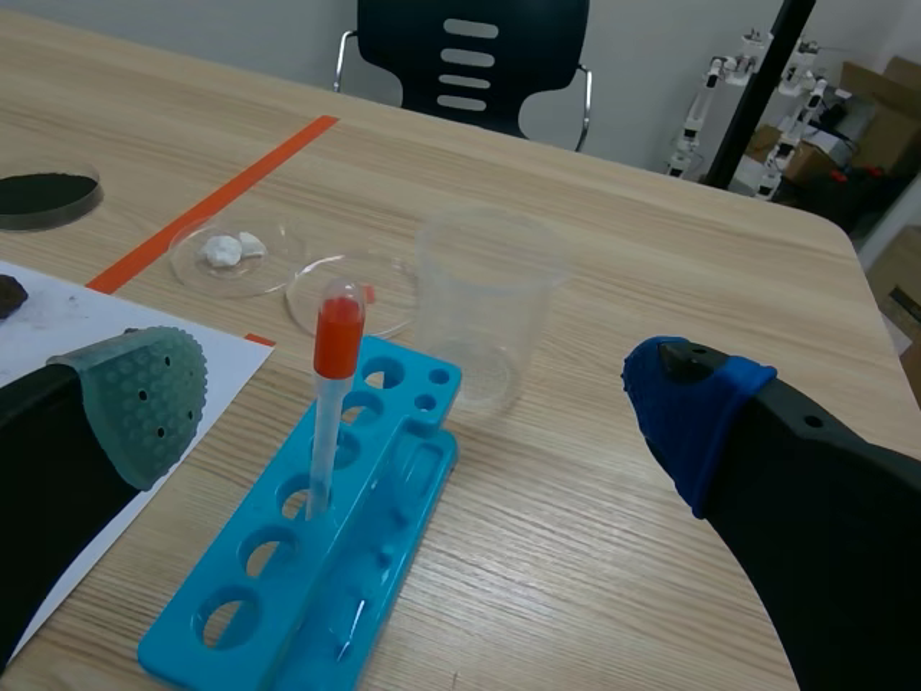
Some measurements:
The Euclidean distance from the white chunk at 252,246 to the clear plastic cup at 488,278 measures 18.2 cm.
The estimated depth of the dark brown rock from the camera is 32.5 cm.
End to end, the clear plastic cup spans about 11.2 cm.
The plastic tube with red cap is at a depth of 14.3 cm.
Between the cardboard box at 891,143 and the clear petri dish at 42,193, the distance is 231.3 cm.
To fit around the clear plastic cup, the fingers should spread 6.6 cm.
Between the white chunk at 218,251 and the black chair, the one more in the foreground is the white chunk.
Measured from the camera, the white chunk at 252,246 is 39.3 cm away.
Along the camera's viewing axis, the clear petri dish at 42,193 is 41.7 cm out.
